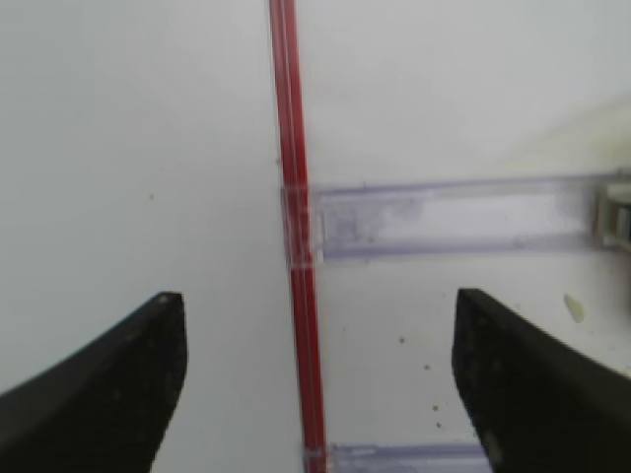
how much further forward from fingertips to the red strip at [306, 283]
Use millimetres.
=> Roughly 96 mm.
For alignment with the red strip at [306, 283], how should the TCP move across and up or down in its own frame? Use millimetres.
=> Left: 5 mm, down: 42 mm.
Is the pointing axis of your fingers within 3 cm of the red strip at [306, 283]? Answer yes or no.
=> No.
